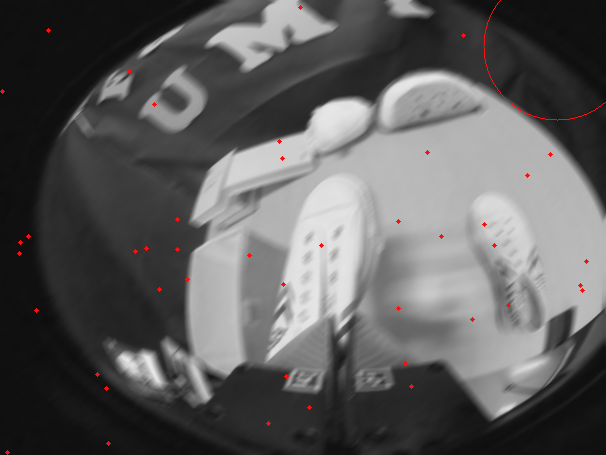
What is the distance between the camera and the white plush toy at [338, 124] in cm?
The camera sees the white plush toy at [338, 124] at a depth of 42.9 cm.
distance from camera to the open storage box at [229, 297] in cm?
From the look of it, the open storage box at [229, 297] is 41.8 cm from the camera.
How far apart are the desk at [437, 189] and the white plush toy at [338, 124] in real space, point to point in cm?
The distance separating the desk at [437, 189] and the white plush toy at [338, 124] is roughly 29.2 cm.
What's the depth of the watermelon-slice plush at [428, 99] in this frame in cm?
Looking through the camera, the watermelon-slice plush at [428, 99] is about 29.7 cm away.
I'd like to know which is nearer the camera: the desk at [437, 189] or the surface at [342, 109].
Between the surface at [342, 109] and the desk at [437, 189], the nearer to the camera turns out to be the desk at [437, 189].
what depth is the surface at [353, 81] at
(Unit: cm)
The surface at [353, 81] appears at a camera distance of 48.8 cm.
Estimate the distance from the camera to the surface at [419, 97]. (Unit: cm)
Looking through the camera, the surface at [419, 97] is about 30.2 cm away.
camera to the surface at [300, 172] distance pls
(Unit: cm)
Looking through the camera, the surface at [300, 172] is about 53.7 cm away.
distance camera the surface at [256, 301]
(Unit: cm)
The surface at [256, 301] sits 27.3 cm from the camera.
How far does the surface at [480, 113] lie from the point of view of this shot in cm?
The image puts the surface at [480, 113] at a depth of 28.1 cm.
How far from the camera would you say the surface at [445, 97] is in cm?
In camera coordinates, the surface at [445, 97] has a depth of 27.4 cm.
